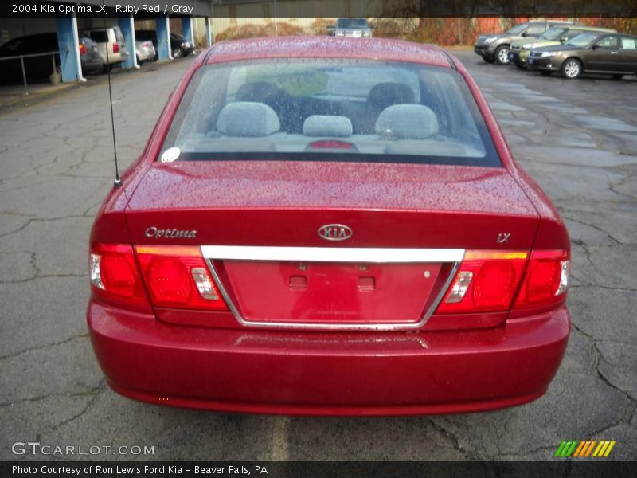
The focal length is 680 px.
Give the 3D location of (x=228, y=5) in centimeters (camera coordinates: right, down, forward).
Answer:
(-682, -1764, 5100)

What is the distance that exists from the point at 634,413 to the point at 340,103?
1963 mm

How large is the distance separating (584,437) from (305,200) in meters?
1.65

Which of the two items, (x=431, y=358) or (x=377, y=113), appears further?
(x=377, y=113)

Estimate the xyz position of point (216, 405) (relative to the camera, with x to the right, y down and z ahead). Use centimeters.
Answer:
(-36, 58, 236)

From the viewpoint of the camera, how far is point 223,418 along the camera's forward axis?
2980 millimetres

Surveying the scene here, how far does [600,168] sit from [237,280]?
7603 mm

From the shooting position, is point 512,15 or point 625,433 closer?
point 625,433

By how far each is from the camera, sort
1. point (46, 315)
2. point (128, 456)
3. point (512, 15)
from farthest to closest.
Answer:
1. point (512, 15)
2. point (46, 315)
3. point (128, 456)

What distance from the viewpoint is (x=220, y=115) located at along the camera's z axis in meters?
3.07

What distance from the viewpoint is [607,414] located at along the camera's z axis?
9.97 ft

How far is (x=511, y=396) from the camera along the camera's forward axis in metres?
2.38

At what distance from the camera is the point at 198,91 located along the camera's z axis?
10.6ft

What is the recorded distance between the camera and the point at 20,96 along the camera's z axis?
55.7ft

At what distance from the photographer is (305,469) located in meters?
2.64

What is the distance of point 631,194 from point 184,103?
5.75 meters

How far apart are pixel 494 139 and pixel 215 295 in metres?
1.40

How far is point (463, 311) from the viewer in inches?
91.4

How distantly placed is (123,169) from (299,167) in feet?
21.2

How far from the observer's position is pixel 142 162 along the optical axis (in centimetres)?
281

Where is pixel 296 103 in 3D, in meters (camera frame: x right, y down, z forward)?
(-0.10, -0.64, 3.19)

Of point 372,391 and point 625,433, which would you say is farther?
point 625,433

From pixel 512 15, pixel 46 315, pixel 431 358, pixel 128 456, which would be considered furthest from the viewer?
pixel 512 15
